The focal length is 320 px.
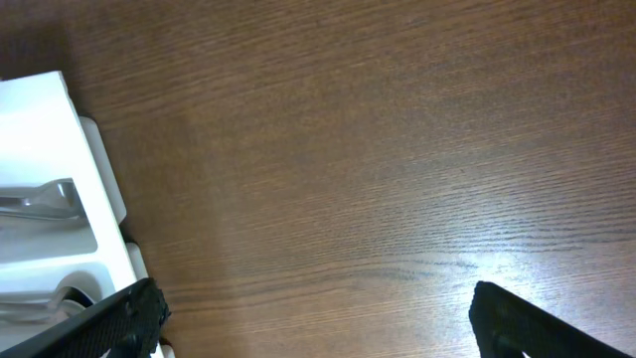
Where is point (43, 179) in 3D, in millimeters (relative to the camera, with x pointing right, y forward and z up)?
(-219, 257, -1)

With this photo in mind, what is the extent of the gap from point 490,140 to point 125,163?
0.27m

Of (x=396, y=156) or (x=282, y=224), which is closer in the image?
(x=396, y=156)

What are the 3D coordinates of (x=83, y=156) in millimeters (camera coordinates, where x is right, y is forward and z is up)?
(-144, 200, 13)

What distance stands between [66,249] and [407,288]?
0.945 feet

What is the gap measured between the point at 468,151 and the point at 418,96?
0.05 meters

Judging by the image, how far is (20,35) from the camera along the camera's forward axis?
230 mm

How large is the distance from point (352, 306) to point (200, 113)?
0.642 feet

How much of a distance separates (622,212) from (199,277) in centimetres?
32.9

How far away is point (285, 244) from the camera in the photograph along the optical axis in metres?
0.26

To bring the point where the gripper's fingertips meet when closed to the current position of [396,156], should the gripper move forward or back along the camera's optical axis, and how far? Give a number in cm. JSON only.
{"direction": "forward", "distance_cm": 13.8}

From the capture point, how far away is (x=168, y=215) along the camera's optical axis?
0.26m

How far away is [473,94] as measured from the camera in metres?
0.22

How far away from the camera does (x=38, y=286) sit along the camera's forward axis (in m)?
0.29

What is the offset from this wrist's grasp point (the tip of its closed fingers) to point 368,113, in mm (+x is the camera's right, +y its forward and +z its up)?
(37, 132, 80)

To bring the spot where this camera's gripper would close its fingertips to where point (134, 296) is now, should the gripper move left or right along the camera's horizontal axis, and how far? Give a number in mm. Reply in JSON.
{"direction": "left", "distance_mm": 45}

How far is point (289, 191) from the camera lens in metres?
0.25

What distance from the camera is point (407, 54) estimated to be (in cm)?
21.4

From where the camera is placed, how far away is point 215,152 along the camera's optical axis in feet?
0.80

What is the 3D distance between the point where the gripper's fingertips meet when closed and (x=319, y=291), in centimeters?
18.2

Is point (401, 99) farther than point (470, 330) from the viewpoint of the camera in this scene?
No

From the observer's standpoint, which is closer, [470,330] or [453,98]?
[453,98]

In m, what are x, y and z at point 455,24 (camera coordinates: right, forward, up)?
(0.091, 0.207, 0.099)

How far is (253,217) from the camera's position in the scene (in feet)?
0.83

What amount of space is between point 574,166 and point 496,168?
5.4 centimetres
